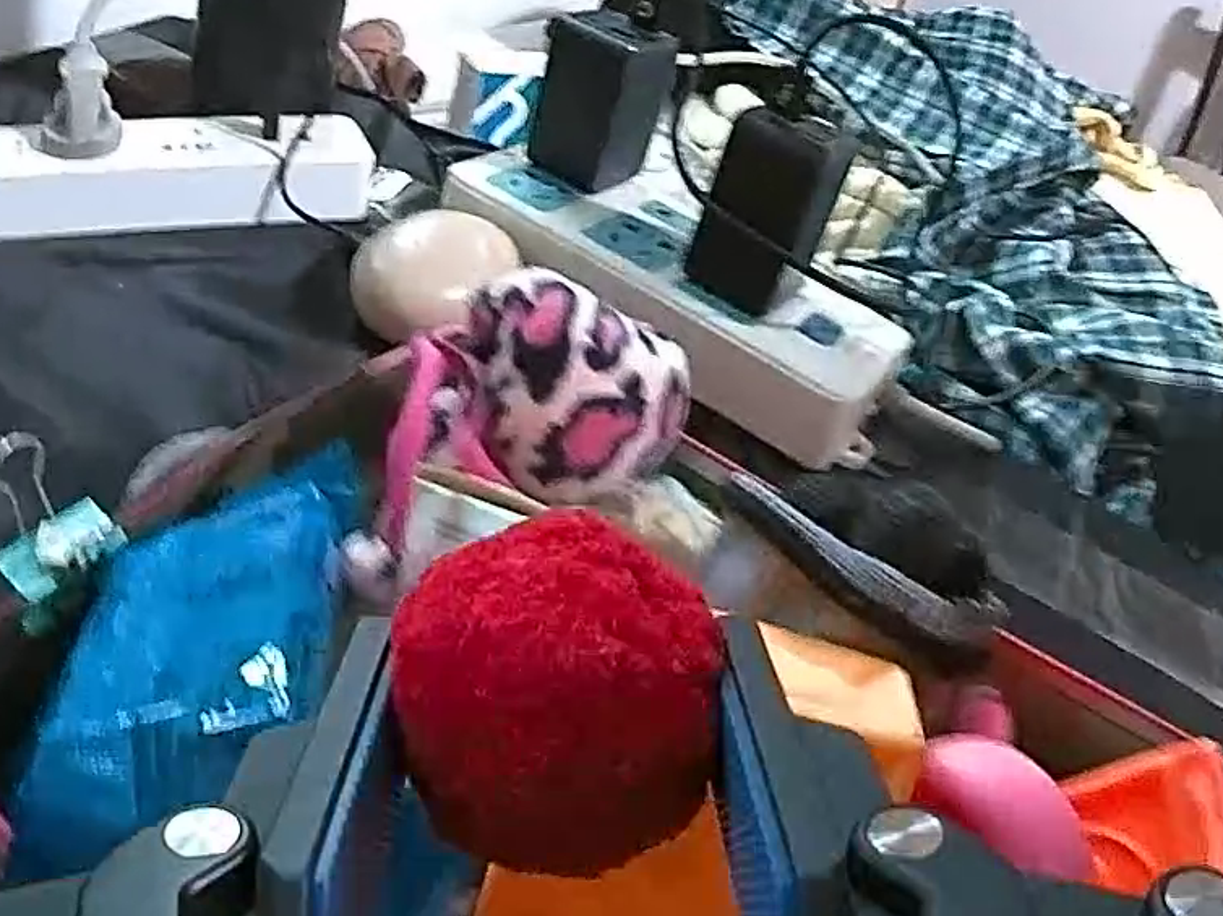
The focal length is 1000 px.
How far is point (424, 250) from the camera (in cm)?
35.3
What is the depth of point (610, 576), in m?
0.108
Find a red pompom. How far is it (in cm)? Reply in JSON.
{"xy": [560, 660], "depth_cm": 10.0}
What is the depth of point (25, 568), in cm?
16.6
